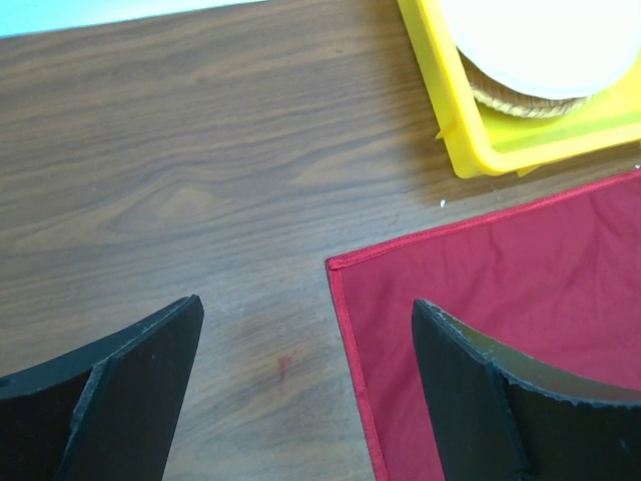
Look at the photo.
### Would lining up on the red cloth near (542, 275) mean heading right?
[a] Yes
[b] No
a

